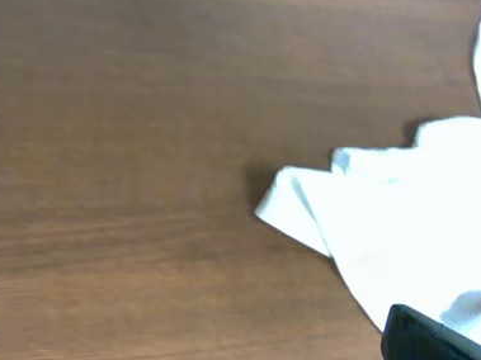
Along the approach direction, how far must the gripper still advance to reach the white cloth near (446, 219)? Use inches. Answer in JSON.
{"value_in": 9.3}
left/right distance from the fingertips to the white cloth near (446, 219)
Use inches. Answer in JSON. Positive means right.
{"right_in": 8.9}
